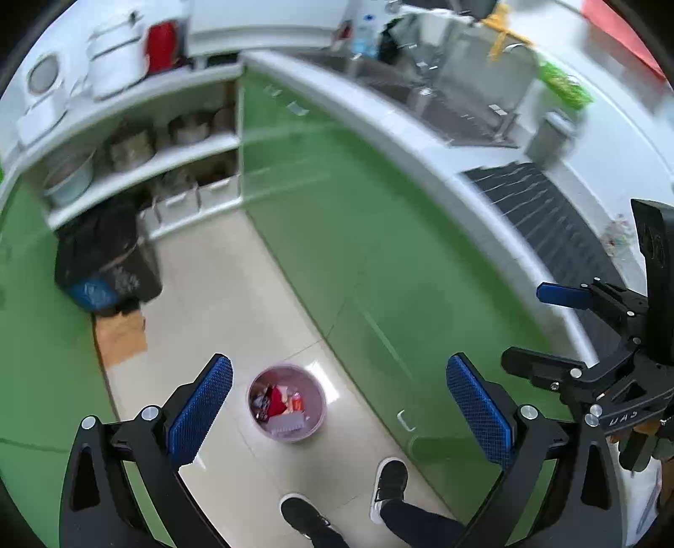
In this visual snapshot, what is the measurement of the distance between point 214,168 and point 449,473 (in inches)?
63.95

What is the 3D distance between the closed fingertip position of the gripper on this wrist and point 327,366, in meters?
0.862

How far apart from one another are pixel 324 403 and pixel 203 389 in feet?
2.004

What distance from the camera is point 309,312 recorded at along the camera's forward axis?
988 mm

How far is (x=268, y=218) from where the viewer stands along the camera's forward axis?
0.960 metres

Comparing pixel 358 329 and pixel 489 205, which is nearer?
pixel 489 205

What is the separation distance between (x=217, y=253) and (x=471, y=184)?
1092 mm

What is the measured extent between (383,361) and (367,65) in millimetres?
1033

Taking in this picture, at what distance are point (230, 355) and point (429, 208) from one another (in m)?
0.856

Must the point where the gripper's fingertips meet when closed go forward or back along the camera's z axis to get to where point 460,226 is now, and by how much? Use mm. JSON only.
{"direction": "forward", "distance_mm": 162}

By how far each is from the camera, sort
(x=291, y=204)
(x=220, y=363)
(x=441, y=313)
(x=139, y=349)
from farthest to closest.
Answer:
(x=139, y=349) > (x=291, y=204) > (x=441, y=313) > (x=220, y=363)

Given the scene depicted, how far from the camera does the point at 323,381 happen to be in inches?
35.99

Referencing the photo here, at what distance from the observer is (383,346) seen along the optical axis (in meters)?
0.601

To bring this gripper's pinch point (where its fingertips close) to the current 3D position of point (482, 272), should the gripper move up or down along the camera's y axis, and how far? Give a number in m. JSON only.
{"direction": "up", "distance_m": 0.050}

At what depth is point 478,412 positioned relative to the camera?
0.076 m

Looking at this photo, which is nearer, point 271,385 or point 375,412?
point 271,385

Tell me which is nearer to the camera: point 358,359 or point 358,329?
point 358,329

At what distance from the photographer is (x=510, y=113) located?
0.438 metres

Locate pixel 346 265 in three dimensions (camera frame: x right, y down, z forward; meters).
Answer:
(0.015, -0.046, 0.592)

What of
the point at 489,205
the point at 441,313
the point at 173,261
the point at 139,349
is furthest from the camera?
the point at 173,261

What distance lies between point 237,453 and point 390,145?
96.7 centimetres

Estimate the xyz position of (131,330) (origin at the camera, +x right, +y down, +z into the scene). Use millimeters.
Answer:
(-867, 188, 806)

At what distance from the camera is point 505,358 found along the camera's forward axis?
12.3 cm

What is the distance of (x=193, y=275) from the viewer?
101.6cm

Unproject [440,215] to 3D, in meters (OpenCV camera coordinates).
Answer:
(0.132, -0.091, 0.313)

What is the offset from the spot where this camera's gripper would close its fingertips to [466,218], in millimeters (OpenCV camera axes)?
(152, -115, 149)

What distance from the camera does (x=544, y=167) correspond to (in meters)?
0.470
